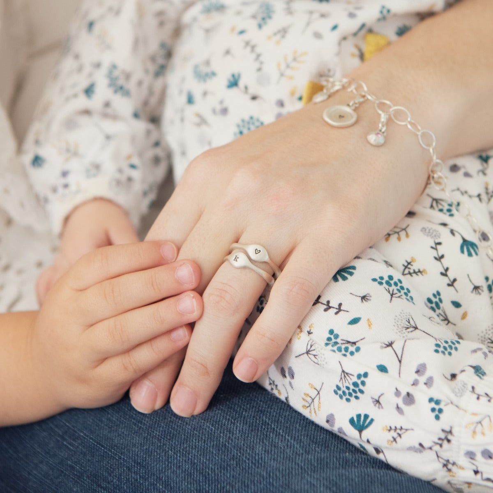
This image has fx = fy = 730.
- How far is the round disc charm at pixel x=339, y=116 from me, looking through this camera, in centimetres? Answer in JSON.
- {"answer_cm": 29.6}
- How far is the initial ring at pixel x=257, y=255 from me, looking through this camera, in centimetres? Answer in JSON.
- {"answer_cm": 25.8}
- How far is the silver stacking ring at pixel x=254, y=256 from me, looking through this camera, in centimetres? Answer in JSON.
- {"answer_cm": 25.8}
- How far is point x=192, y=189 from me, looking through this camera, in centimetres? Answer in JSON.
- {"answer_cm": 28.5}
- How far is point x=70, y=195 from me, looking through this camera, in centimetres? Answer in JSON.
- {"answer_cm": 37.7}
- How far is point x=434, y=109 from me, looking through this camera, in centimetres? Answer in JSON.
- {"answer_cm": 30.3}
